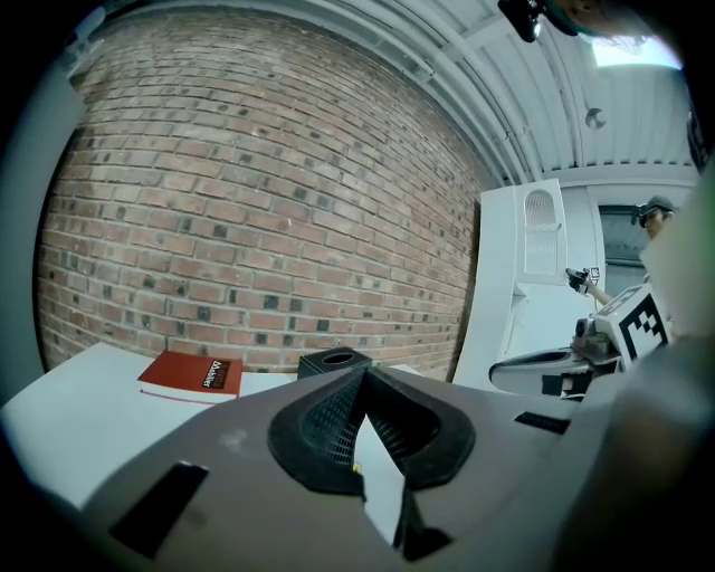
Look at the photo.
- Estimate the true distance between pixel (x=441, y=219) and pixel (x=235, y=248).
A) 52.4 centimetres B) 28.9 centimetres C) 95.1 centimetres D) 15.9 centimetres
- C
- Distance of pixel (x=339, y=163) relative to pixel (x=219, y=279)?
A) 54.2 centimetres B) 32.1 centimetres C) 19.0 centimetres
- A
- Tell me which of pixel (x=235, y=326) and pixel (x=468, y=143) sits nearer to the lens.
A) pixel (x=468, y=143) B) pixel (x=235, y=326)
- B
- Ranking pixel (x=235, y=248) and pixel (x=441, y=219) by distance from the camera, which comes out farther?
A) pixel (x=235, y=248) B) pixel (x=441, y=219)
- B
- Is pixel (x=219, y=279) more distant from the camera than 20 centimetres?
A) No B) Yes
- B
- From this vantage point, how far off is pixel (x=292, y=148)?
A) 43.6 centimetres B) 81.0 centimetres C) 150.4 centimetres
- A
